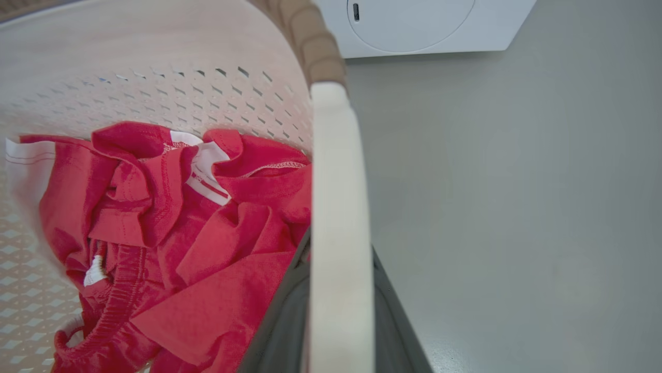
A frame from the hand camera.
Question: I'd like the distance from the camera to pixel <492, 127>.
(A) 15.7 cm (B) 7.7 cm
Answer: A

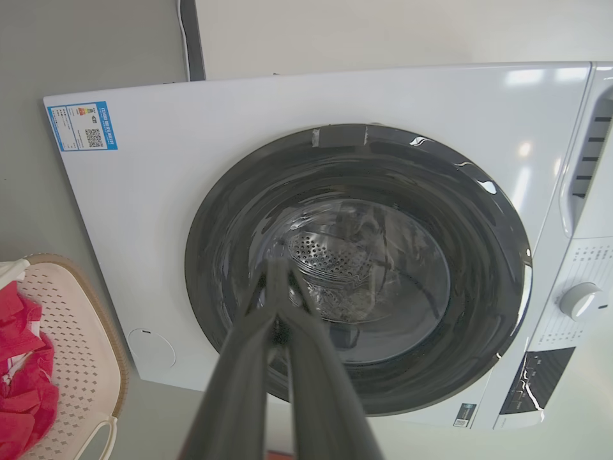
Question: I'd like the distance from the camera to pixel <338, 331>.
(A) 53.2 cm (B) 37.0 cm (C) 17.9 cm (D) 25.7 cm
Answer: A

